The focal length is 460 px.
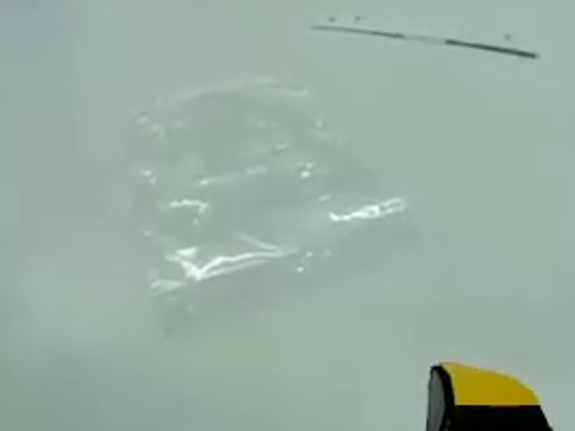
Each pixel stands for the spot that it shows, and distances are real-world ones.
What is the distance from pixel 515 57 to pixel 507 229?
29.9 centimetres

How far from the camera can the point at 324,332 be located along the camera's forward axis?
23.5cm

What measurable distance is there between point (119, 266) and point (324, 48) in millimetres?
354

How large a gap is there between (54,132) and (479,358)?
401mm

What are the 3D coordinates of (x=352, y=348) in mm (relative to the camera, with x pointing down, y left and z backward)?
(68, -35, -227)

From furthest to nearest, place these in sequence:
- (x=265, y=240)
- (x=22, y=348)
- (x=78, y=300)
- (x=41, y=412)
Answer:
1. (x=265, y=240)
2. (x=78, y=300)
3. (x=22, y=348)
4. (x=41, y=412)

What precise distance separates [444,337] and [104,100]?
1.289 feet

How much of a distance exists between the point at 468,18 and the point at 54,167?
561mm

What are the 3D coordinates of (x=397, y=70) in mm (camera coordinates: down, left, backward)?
(-146, -119, -452)

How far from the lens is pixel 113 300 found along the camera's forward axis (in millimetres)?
250

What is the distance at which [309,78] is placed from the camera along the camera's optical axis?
445 millimetres

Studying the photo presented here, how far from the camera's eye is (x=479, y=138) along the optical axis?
356 mm

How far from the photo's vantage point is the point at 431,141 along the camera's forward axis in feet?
1.17

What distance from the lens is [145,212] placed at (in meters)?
0.31

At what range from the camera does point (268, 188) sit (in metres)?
0.32

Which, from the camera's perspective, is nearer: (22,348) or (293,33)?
(22,348)

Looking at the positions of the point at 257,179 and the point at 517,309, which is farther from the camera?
the point at 257,179

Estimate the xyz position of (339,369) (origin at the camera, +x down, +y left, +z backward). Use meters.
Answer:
(0.077, -0.028, -0.218)

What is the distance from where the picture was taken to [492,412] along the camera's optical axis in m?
0.09

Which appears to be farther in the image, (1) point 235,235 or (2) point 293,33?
(2) point 293,33

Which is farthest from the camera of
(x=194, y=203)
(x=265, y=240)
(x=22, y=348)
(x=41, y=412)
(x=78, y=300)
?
(x=194, y=203)

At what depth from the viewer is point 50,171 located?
13.61 inches

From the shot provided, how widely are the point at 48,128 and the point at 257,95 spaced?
0.21 metres
